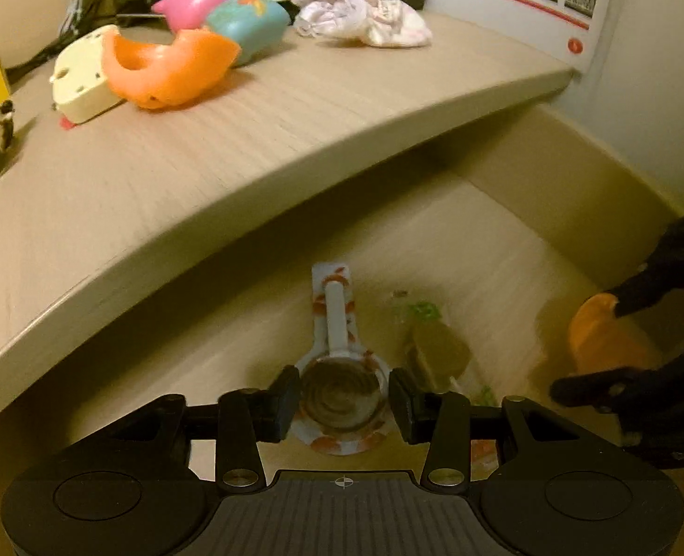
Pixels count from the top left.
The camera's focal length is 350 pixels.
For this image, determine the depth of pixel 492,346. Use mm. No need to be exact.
184
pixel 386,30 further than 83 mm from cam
Yep.
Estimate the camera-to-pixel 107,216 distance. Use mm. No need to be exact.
75
